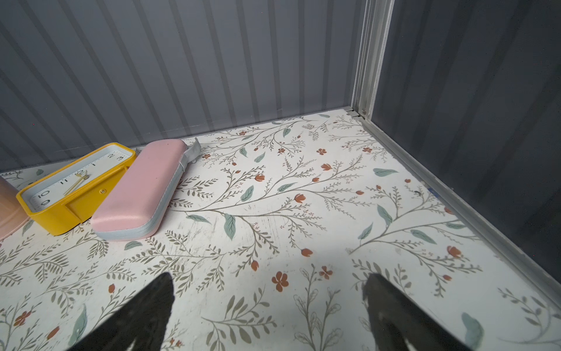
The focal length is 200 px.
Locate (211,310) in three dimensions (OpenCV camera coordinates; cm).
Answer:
(-5.7, 12.1, 18.4)

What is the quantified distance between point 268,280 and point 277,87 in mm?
381

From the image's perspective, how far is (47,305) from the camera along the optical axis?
0.20 metres

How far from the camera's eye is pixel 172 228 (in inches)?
10.13

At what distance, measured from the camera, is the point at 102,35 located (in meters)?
0.35

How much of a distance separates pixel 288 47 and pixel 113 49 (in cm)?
33.4

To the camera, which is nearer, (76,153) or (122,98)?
(122,98)

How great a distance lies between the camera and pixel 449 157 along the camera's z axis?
1.002 ft

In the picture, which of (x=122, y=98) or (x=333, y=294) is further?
(x=122, y=98)

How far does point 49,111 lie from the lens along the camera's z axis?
411 mm

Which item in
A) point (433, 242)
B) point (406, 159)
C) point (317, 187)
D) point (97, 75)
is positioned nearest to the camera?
point (433, 242)

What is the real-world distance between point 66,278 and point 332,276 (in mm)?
296

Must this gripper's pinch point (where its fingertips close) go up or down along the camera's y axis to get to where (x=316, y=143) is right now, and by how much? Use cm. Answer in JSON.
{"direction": "up", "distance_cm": 10.0}

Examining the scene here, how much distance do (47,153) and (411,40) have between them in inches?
31.54

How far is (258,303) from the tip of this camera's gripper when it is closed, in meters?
0.11

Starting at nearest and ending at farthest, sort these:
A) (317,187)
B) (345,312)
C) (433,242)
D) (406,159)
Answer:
(345,312) → (433,242) → (317,187) → (406,159)

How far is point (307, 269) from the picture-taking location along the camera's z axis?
20.2 cm

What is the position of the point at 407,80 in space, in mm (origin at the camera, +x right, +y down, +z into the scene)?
(254, -159, 367)

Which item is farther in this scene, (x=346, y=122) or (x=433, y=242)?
(x=346, y=122)

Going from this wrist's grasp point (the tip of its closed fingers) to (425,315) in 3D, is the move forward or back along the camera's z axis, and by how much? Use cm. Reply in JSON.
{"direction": "back", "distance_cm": 2.8}

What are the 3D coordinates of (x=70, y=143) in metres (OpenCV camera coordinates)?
(-0.467, -0.061, 0.456)

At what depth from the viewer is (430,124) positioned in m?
0.33

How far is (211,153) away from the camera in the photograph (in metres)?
0.38

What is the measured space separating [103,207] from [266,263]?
0.683 feet

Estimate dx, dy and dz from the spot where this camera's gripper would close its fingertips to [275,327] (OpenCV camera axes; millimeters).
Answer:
(2, 74, 74)

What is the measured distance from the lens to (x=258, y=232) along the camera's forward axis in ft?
0.79

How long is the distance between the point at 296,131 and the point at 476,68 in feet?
0.89
